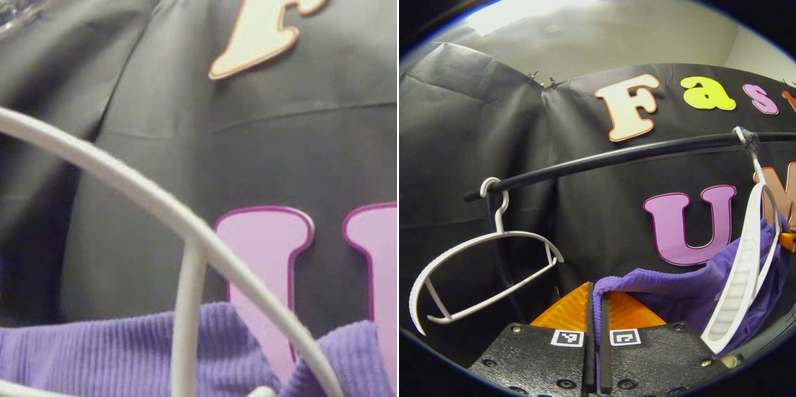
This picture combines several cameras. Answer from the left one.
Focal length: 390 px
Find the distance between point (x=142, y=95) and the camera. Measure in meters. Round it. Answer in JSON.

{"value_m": 0.73}

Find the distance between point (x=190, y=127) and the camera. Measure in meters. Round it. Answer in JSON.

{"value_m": 0.62}

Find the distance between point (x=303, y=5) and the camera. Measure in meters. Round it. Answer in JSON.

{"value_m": 0.58}

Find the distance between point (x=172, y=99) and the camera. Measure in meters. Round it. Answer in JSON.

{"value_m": 0.68}

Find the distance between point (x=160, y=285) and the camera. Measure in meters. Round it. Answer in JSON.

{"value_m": 0.51}

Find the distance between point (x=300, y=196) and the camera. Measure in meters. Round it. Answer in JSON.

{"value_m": 0.42}

